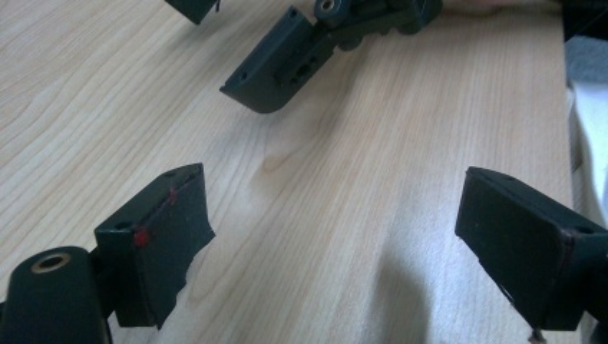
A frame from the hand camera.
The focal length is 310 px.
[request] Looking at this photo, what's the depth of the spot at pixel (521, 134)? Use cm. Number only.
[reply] 14.9
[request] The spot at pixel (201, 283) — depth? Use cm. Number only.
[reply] 10.9
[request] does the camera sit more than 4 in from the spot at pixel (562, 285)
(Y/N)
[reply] N
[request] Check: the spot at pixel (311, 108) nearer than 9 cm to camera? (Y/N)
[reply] N
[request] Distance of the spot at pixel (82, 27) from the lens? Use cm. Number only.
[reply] 19.2
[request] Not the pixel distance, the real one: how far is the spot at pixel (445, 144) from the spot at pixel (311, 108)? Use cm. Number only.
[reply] 6.6
